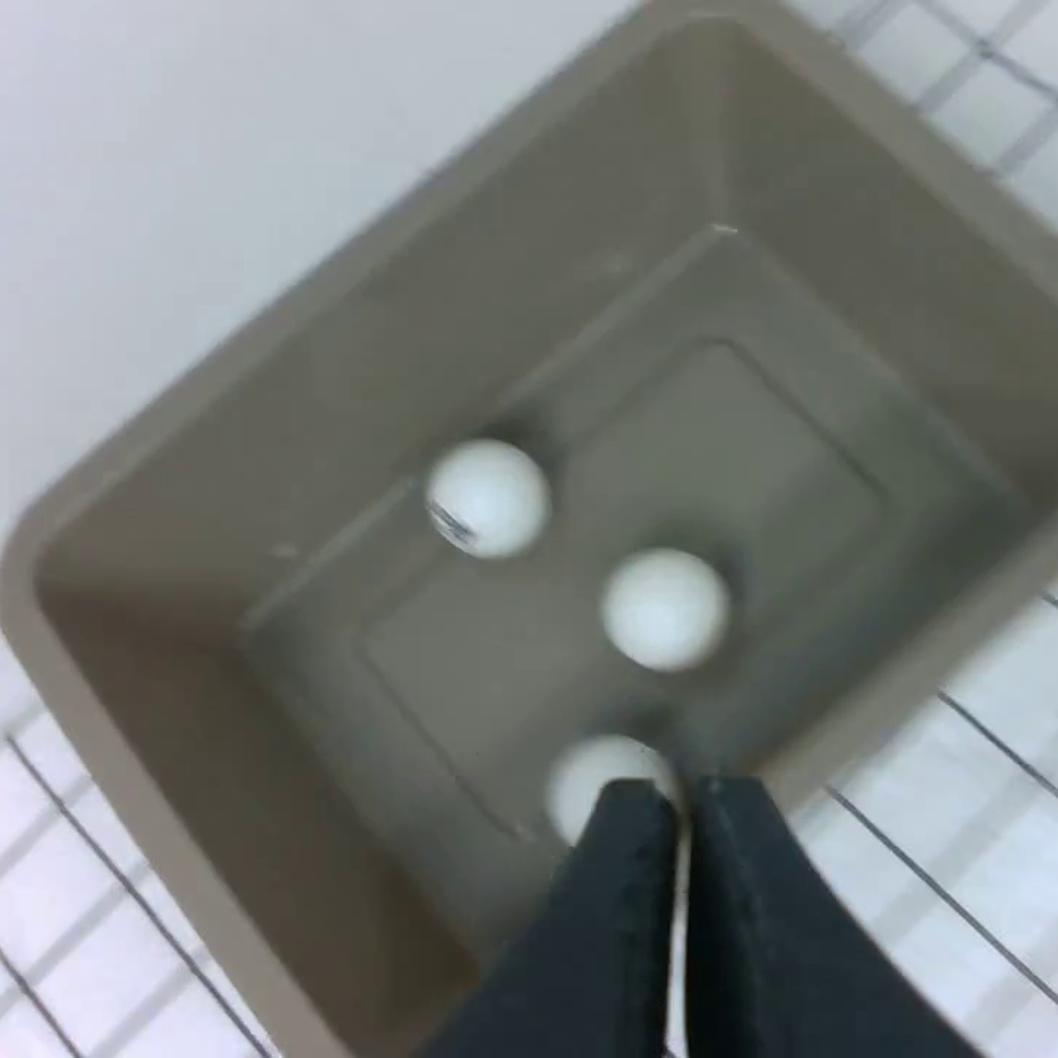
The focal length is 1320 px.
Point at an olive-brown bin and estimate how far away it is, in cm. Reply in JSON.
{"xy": [952, 369], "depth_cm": 44.0}
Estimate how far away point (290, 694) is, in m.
0.47
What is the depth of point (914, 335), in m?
0.45
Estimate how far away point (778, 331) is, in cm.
48.3
